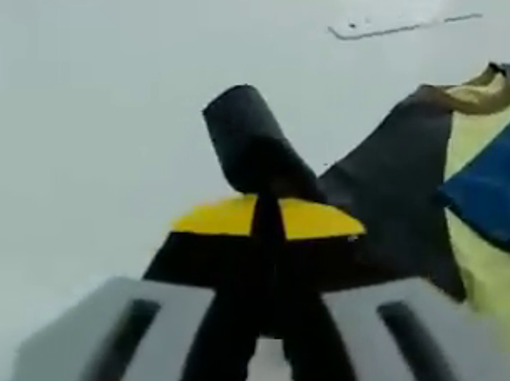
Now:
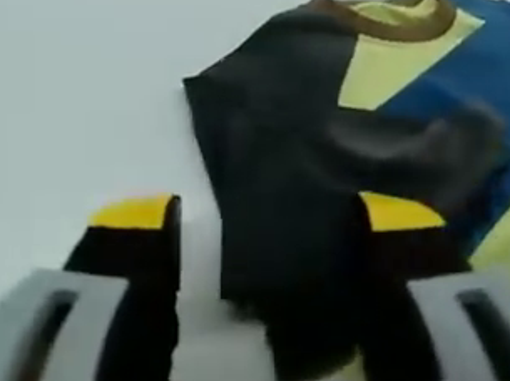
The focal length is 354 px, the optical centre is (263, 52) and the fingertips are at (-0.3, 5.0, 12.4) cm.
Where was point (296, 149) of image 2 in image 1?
[410, 210]
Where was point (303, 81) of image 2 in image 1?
[420, 151]
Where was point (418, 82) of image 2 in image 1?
[493, 144]
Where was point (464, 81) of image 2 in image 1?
out of view
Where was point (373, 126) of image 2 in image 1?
[464, 182]
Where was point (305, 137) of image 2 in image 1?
[417, 199]
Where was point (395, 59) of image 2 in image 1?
[478, 128]
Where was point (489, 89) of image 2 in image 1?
out of view
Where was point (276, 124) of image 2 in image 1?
[394, 193]
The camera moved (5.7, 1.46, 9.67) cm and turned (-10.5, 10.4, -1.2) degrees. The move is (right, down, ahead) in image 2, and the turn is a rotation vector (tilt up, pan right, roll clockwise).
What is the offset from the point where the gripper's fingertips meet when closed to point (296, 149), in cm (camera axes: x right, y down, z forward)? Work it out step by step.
In image 1: (410, 210)
Lens distortion: too large to triangulate
Depth by eye ≈ 15.9 cm
Right of the camera ≈ 1.6 cm
Down from the camera ≈ 4.5 cm
From the fingertips = (right, down, depth) - fingertips = (1.6, 4.5, 15.9) - (-0.3, 5.0, 12.4) = (1.9, -0.5, 3.5) cm
Between the fingers? no
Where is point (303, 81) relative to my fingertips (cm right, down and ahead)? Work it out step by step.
In image 1: (420, 151)
Lens distortion: too large to triangulate
Depth by eye ≈ 19.4 cm
Right of the camera = (x - centre x) * depth / focal length = (303 - 263) * 19.4 / 354 = 2.2 cm
Down from the camera = (y - centre y) * depth / focal length = (81 - 52) * 19.4 / 354 = 1.6 cm
From the fingertips = (right, down, depth) - fingertips = (2.2, 1.6, 19.4) - (-0.3, 5.0, 12.4) = (2.5, -3.4, 7.0) cm
Between the fingers? no
